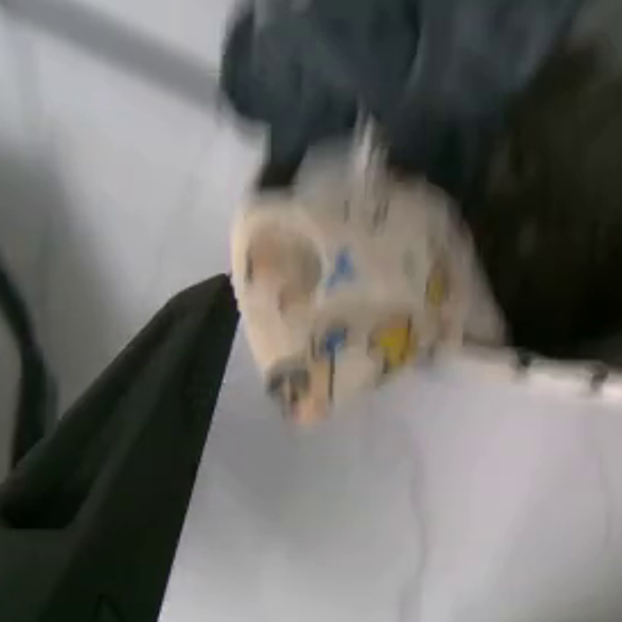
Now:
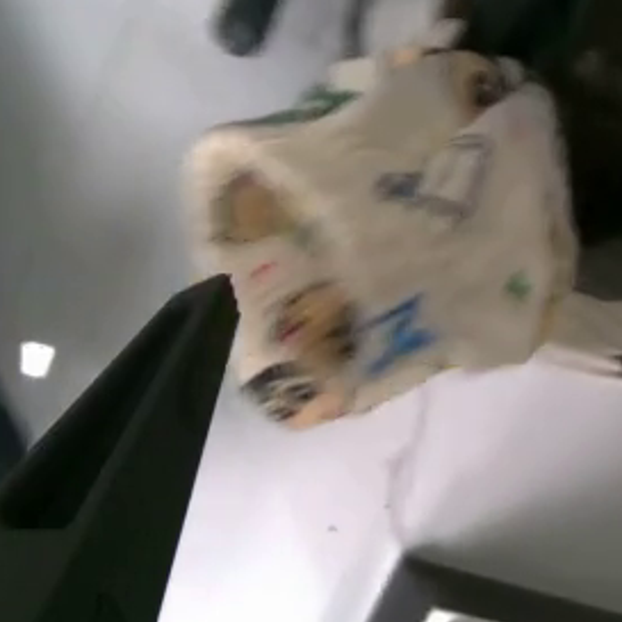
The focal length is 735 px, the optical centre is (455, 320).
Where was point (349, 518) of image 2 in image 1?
out of view
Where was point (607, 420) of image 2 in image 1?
[594, 541]
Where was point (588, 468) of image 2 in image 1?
[585, 589]
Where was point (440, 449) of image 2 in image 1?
[442, 577]
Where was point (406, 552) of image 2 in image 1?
out of view
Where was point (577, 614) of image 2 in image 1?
out of view
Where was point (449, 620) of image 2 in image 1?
out of view
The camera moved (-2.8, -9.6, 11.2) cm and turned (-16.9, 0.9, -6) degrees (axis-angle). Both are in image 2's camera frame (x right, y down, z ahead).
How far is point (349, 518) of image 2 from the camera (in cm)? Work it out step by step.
In image 1: out of view, so can't triangulate
Estimated depth ≈ 71.1 cm
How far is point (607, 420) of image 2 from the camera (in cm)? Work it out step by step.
In image 1: (594, 541)
Lens distortion: small
Without the rotation = (594, 541) rotated by (16.9, -0.9, 6) degrees = (564, 330)
Disparity in y = 330 - 420 = -90 px
Pixels from centre = 330 - 320 = 10 px
Depth = (focal length × move down - pixels from centre × move ahead) / disparity = (735 × (-9.6) - 10 × 11.2) / (-90) = (-7056 - 112) / (-90) = -7168 / (-90) = 79.6 cm
